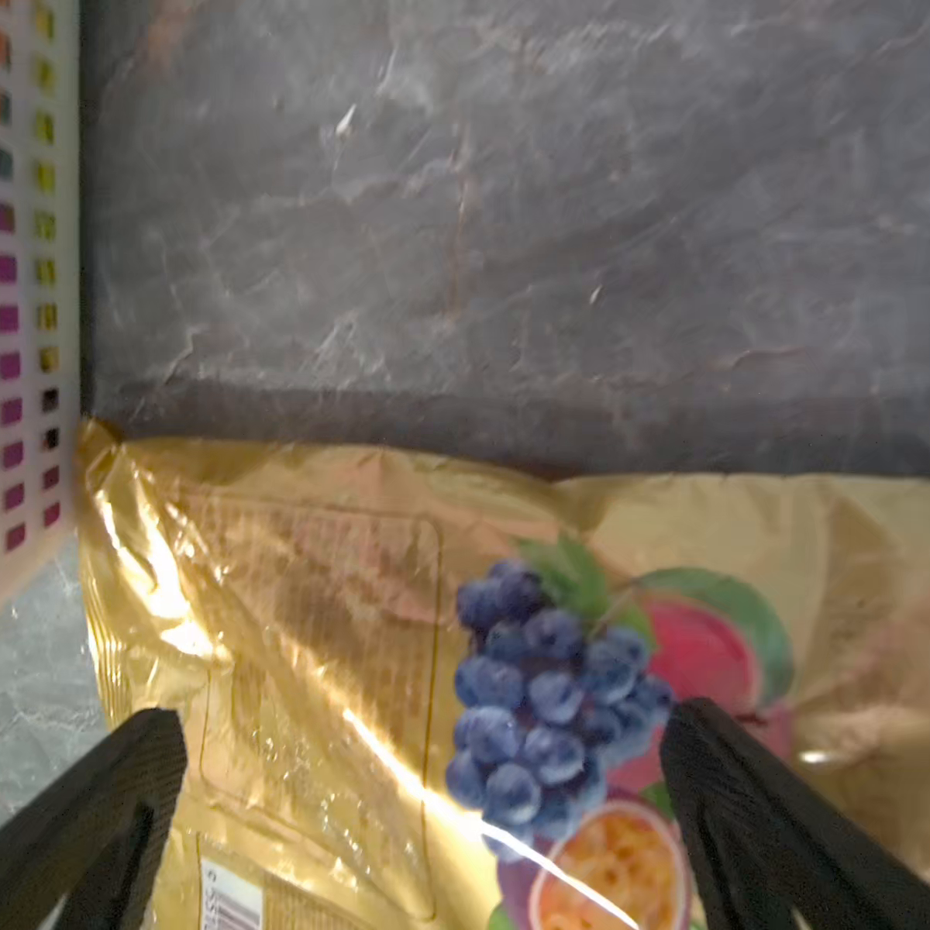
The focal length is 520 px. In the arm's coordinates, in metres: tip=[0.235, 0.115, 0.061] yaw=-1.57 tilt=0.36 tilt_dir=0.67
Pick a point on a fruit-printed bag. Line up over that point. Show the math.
Fruit-printed bag: at (420, 637)
Spot straight below the gripper: (445, 684)
Offset right in the image ≈ -0.007 m
Offset up in the image ≈ 0.008 m
Image right, in the arm's axes = (cos(yaw), sin(yaw)) = (cos(-1.57), sin(-1.57)) = (0.001, -1.000)
Image up, in the arm's axes = (-sin(yaw), cos(yaw)) = (1.000, 0.001)
Move = offset right · image right + offset up · image up = -0.007 · (0.001, -1.000) + 0.008 · (1.000, 0.001) = (0.008, 0.007) m
Target = tip + move = (0.235, 0.115) + (0.008, 0.007) = (0.243, 0.122) m
Distance to move = √(0.008² + 0.007²) = 0.011 m
Already lined up (within 0.02 m)? 0.011 < 0.02, so yes
